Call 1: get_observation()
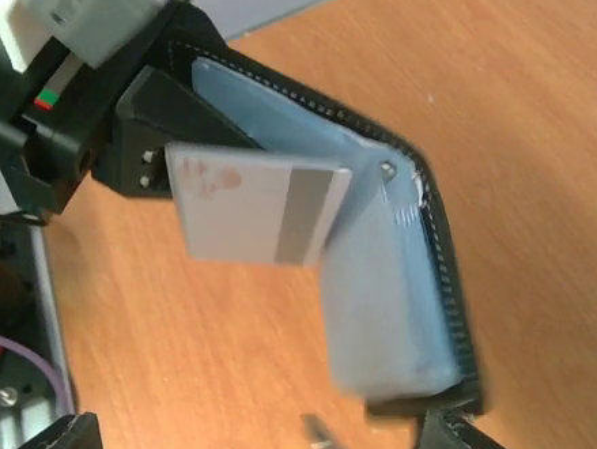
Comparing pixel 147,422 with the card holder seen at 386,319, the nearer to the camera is the card holder seen at 386,319.
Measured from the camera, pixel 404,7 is sixty-one centimetres away.
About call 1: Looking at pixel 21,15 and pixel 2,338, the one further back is pixel 2,338.
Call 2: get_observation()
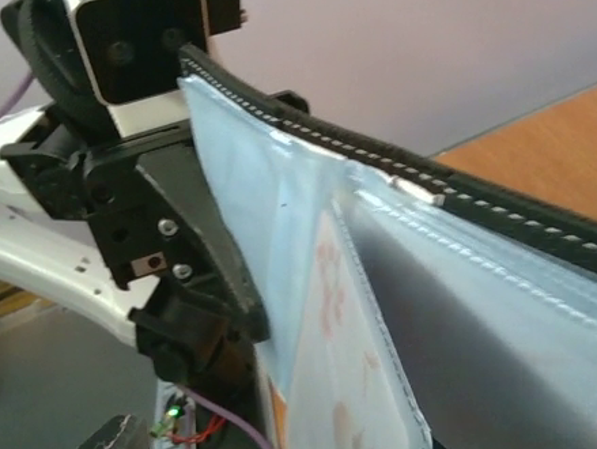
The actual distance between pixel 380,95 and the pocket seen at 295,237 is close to sixty-three centimetres.
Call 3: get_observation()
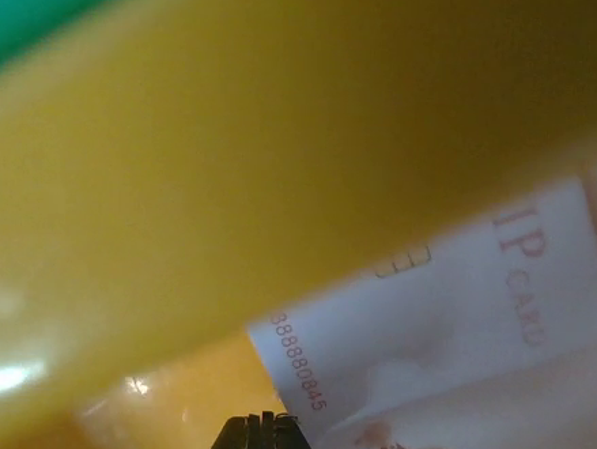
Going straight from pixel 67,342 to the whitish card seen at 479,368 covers seven centimetres.
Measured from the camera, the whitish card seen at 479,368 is nine centimetres away.
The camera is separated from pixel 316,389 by nine centimetres.
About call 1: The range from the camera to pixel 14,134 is fifteen centimetres.
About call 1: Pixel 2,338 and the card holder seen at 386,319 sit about thirty-seven centimetres from each other.
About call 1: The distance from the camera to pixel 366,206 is seventeen centimetres.
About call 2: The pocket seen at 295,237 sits twelve centimetres from the camera.
